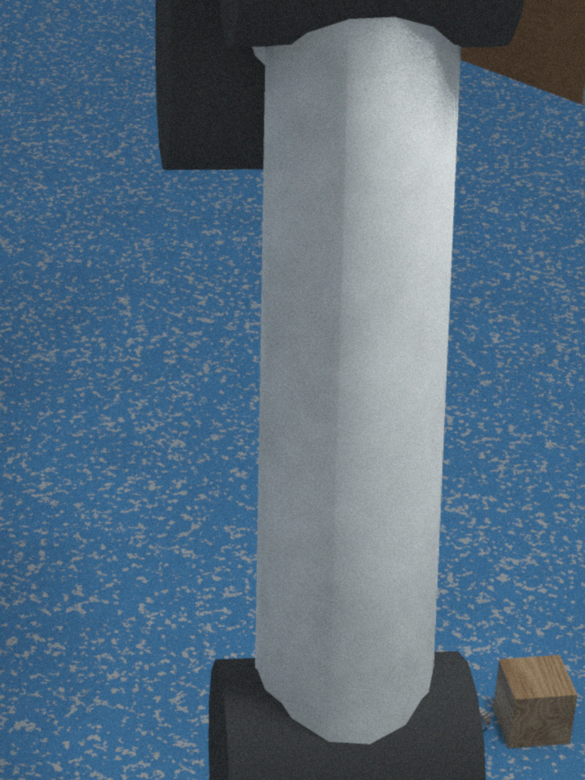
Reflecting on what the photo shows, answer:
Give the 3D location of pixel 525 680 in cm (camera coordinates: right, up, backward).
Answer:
(12.8, -15.9, -122.6)

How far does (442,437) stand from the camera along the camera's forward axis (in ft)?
3.13

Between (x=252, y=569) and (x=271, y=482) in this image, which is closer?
(x=271, y=482)

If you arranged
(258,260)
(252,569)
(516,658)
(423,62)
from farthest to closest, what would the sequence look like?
1. (258,260)
2. (252,569)
3. (516,658)
4. (423,62)

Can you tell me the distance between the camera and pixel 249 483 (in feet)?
4.72

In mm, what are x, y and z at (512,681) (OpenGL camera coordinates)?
(120, -160, -1225)

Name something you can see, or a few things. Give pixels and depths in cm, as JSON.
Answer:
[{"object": "cube", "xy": [535, 701], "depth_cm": 121.6}]

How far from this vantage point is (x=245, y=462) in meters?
1.46

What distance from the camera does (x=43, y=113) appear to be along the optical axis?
6.241 ft

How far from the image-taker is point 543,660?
1.24m

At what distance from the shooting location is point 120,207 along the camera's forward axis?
1.76m

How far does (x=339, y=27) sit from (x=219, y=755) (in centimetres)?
33.2

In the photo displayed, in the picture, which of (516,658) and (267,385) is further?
(516,658)

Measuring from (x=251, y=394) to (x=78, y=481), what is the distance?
15.9 centimetres

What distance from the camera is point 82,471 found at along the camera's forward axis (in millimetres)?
1442

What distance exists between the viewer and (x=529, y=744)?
1231 millimetres

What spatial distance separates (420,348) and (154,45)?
1177 millimetres

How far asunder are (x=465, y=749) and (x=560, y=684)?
0.27 metres
